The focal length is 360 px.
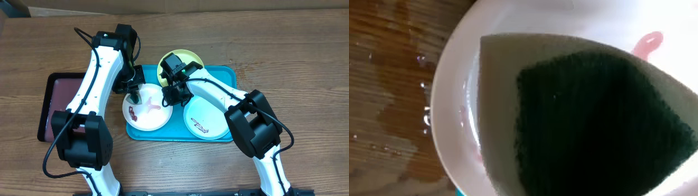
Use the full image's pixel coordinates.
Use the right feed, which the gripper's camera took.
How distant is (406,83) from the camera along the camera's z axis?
0.218m

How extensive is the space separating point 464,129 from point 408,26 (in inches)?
2.45

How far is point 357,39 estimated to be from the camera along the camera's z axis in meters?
0.206

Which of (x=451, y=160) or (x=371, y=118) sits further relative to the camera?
(x=371, y=118)

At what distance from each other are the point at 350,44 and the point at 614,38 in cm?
14.3

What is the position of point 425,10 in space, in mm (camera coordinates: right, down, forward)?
(-50, -45, 194)

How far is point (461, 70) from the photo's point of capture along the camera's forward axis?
0.189 metres

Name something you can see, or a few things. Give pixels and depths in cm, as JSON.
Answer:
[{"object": "sponge", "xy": [596, 130], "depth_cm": 7.7}]

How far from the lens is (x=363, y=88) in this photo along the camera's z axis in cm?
22.2

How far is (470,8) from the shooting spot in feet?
0.625

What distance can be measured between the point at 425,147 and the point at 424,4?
0.306 feet

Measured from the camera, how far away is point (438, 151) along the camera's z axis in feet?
0.666

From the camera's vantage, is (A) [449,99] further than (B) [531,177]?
Yes

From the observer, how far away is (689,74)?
0.619ft

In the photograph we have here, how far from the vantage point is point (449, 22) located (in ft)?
0.643

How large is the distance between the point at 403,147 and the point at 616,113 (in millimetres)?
192

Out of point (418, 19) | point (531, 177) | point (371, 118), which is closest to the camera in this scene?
point (531, 177)

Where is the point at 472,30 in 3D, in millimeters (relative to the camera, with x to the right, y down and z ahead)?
(-24, -32, 178)
